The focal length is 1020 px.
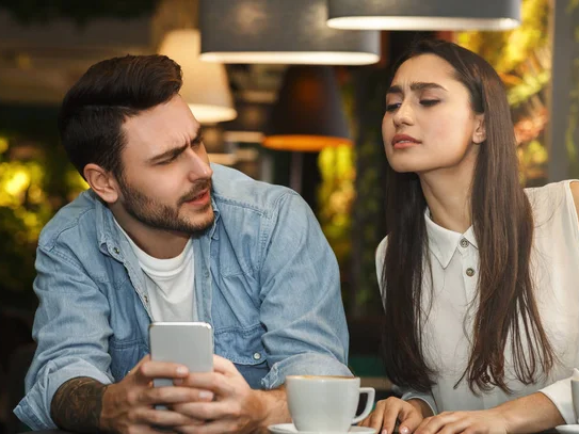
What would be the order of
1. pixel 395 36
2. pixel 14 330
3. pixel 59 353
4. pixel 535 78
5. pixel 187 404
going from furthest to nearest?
pixel 14 330 > pixel 395 36 > pixel 535 78 > pixel 59 353 > pixel 187 404

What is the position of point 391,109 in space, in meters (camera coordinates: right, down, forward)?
(0.26, -0.27, 2.56)

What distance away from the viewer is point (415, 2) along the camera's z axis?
2188 millimetres

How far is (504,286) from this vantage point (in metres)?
2.41

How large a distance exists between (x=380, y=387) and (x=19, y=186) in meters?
12.4

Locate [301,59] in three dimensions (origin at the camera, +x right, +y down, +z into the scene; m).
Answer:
(0.04, -0.48, 3.12)

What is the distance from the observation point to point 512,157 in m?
2.53

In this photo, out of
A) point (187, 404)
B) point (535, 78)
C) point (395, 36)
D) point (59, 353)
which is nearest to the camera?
point (187, 404)

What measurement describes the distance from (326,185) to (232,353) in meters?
8.80

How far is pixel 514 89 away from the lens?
14.1 feet

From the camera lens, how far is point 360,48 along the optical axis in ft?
9.68

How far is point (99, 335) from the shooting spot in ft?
7.81

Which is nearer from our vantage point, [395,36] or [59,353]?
[59,353]

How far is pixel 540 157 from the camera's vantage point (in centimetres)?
409

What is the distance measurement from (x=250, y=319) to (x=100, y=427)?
550 mm

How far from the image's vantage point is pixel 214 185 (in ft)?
8.53

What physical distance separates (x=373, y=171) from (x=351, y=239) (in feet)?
3.17

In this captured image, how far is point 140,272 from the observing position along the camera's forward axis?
99.3 inches

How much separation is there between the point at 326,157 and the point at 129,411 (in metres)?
9.33

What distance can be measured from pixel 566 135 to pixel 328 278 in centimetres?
184

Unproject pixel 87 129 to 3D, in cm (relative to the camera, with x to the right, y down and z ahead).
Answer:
(-51, -22, 256)

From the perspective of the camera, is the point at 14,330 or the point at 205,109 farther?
the point at 14,330

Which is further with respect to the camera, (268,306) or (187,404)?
(268,306)
